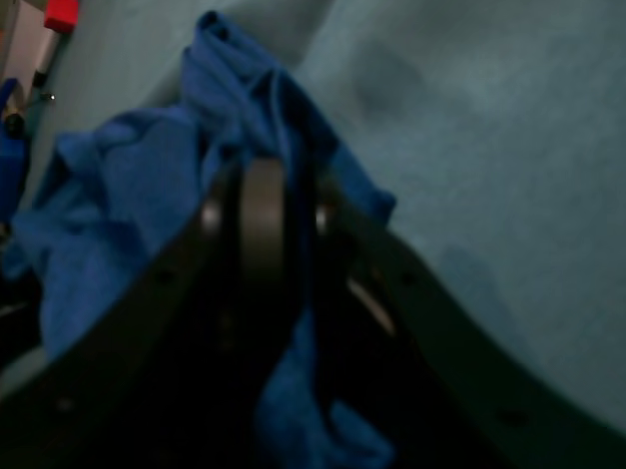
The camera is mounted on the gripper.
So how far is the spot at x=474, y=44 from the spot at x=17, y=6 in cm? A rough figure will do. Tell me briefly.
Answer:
84 cm
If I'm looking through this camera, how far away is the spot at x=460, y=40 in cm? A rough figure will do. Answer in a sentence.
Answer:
Its depth is about 15 cm.
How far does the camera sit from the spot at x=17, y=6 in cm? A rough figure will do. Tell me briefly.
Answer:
Depth: 77 cm.
